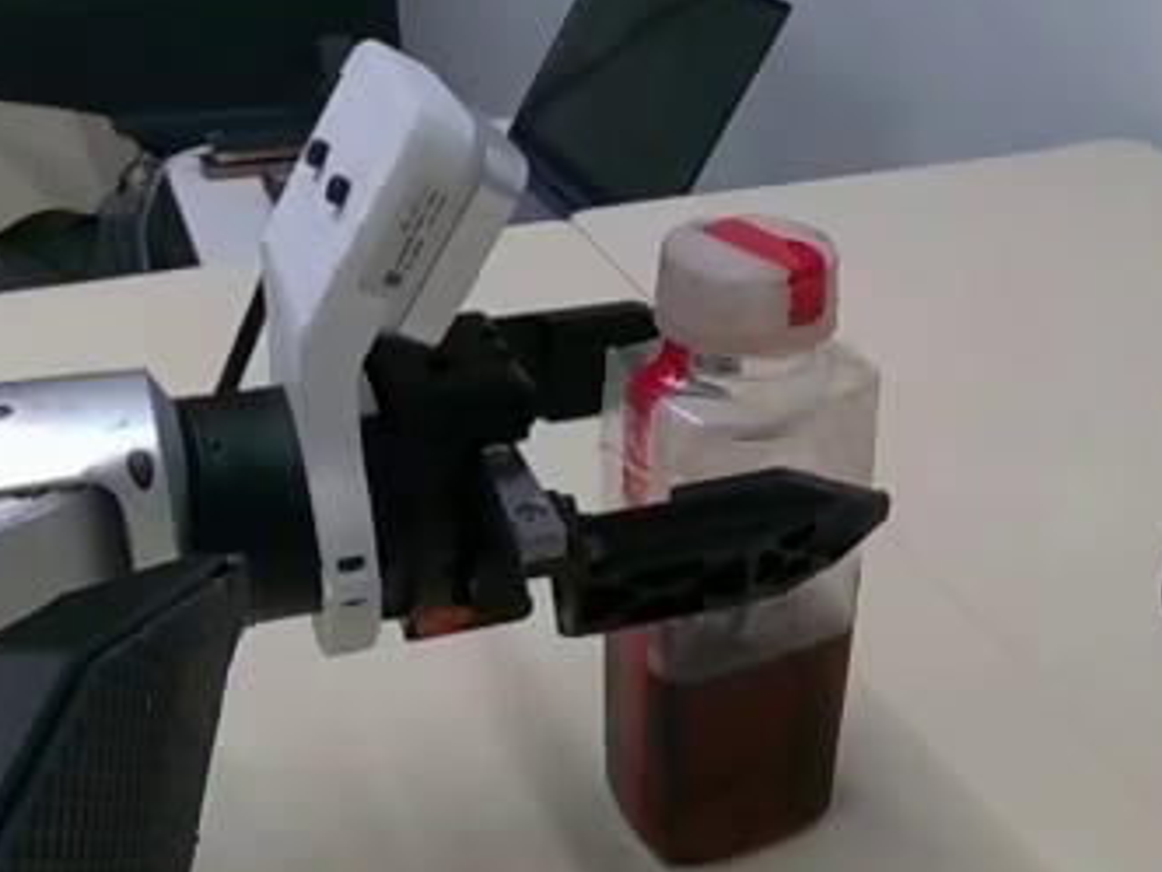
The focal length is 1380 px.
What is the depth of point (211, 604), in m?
0.094
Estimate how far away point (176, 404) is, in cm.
25.8
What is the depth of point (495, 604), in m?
0.265
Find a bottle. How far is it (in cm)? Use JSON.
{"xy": [719, 695], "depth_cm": 30.5}
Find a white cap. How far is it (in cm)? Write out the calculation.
Pixel: (750, 281)
Edge pixels: (659, 285), (834, 285)
Span in pixels = 834 - 659 = 175 px
Physical span ≈ 3.4 cm
Distance = focal length × physical span / span in pixels = 1380 × 3.4 / 175 = 26.8 cm
